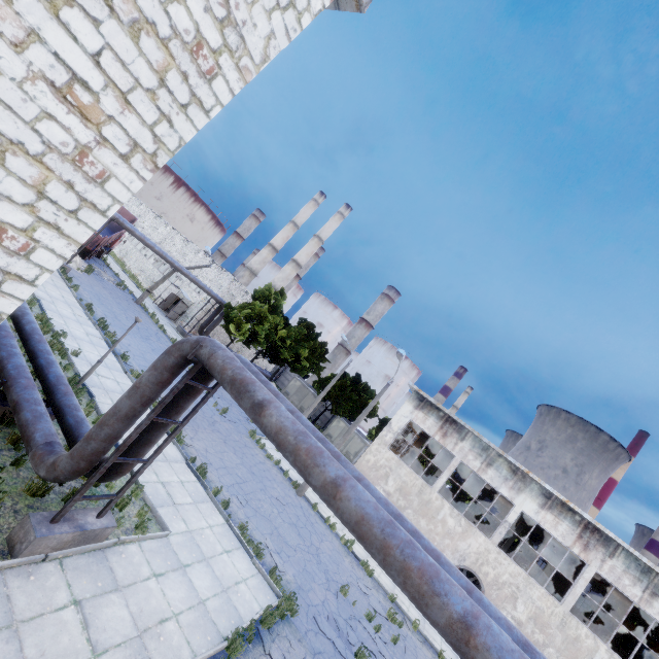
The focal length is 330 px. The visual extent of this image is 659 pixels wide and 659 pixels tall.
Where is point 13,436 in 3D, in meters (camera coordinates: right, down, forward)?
(-7.71, 2.61, 8.05)

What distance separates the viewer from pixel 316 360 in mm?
41062

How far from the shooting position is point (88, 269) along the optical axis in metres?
26.2

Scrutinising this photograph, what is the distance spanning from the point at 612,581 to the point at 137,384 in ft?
81.3

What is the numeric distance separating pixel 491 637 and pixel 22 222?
7.38 m

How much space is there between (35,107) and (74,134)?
0.38 m

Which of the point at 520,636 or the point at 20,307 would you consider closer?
the point at 520,636

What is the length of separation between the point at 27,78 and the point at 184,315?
34745 mm

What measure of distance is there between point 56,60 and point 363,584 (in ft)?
65.9

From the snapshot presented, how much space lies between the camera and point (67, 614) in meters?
6.00

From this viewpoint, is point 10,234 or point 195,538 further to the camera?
point 195,538

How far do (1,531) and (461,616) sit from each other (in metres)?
8.27

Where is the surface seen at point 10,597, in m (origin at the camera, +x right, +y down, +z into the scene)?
(-5.42, 4.56, 5.61)

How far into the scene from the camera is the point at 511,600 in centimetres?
1822

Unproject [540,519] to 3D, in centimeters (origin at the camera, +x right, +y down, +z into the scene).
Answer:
(1229, 1109, 1923)

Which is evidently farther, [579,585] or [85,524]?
[579,585]

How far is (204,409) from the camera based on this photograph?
20.1 m

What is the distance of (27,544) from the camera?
20.0ft

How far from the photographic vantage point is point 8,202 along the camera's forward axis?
12.2ft

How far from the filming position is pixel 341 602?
42.7 feet

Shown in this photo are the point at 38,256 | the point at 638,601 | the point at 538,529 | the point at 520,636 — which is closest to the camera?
the point at 38,256

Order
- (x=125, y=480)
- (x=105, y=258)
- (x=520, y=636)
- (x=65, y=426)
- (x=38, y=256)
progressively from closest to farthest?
(x=38, y=256), (x=520, y=636), (x=65, y=426), (x=125, y=480), (x=105, y=258)

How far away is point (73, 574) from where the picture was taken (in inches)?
262
